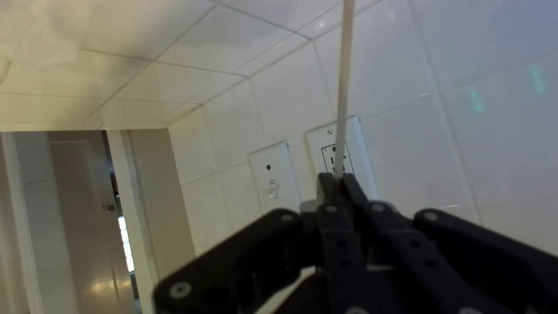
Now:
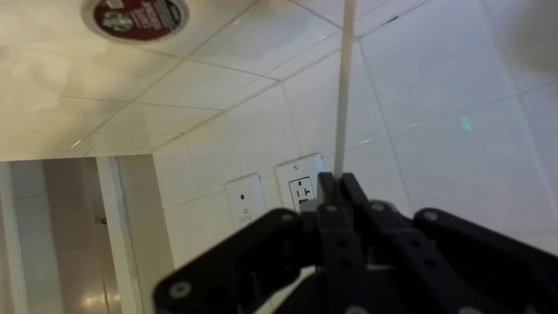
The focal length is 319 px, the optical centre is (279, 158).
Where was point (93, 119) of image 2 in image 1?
[110, 82]
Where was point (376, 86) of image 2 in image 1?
[424, 37]
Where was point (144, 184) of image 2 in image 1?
[159, 160]
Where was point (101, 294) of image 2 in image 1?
[110, 279]
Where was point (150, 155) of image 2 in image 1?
[165, 129]
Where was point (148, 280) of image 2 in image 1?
[165, 259]
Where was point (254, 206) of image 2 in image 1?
[282, 177]
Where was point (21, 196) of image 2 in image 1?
[29, 180]
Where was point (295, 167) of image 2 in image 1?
[329, 132]
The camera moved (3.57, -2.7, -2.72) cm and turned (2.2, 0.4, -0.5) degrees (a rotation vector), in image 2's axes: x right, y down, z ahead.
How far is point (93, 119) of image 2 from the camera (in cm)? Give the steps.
In image 1: (110, 82)
Lens distortion: small
With the camera's turn undone = (110, 82) rotated by (-2.2, -0.4, 0.5) degrees = (109, 93)
Shift in y = 93 - 119 = -26 px
Pixels from centre = 93 - 158 = -65 px
Depth = (focal length * move down - pixels from centre * move ahead) / shift = (319 * (-2.7) - (-65) * (-2.72)) / (-26) = (-861.3 - 176.8) / (-26) = -1038.1 / (-26) = 39.9 cm
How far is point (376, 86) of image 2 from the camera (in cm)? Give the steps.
In image 1: (424, 37)
Lens distortion: small
With the camera's turn undone = (424, 37) rotated by (-2.2, -0.4, 0.5) degrees = (420, 52)
Shift in x = 420 - 376 = 44 px
Pixels from centre = 420 - 279 = 141 px
Depth = (focal length * move right - pixels from centre * move ahead) / shift = (319 * 3.57 - 141 * (-2.72)) / 44 = (1138.83 - (-383.52)) / 44 = 1522.35 / 44 = 34.6 cm
